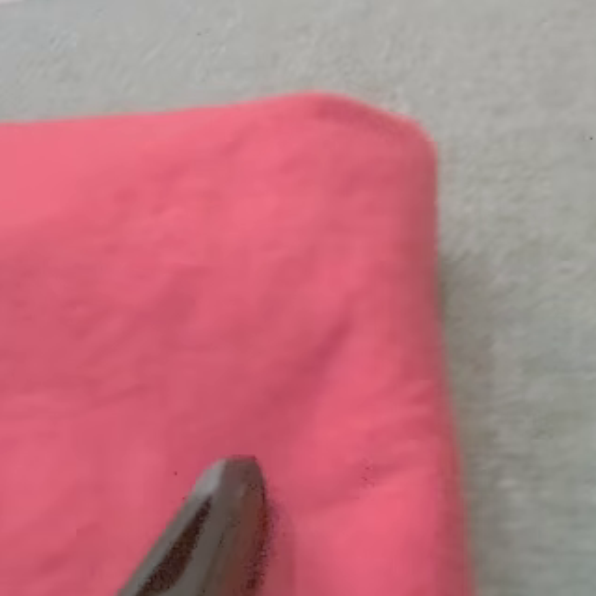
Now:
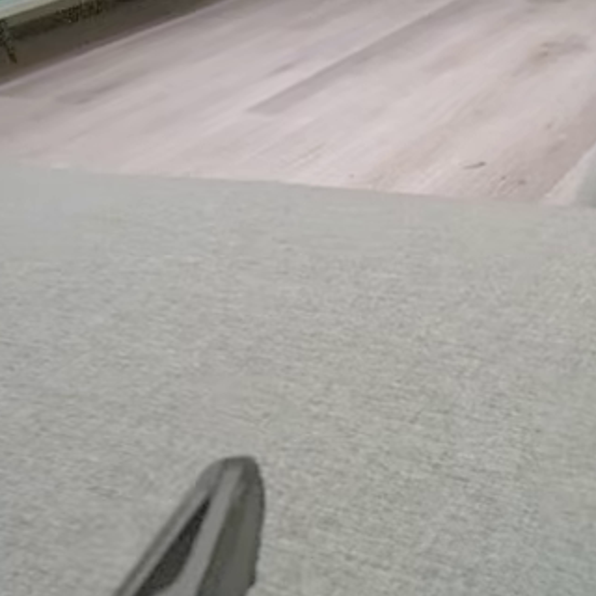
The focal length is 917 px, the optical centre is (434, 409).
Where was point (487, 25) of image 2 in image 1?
out of view
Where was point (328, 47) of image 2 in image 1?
out of view
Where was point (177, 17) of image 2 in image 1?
out of view
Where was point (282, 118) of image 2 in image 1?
out of view
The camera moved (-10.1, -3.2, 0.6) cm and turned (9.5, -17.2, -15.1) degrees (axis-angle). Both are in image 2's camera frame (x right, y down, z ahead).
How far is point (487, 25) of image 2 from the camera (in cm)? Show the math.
In image 1: out of view, so can't triangulate
Depth by eye ≈ 215.9 cm
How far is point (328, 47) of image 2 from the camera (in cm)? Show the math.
In image 1: out of view, so can't triangulate
Depth by eye ≈ 212.9 cm
